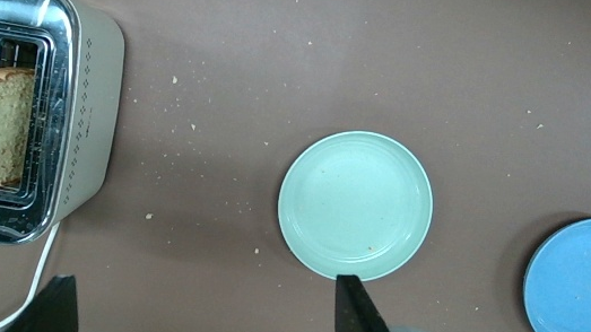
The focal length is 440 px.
Would at least one of these be false in the camera view: 'the toaster is right of the gripper', 'the gripper is left of the toaster'?
yes
From the wrist camera's view, if the gripper slides right, is it moving toward or away from the toaster?
away from
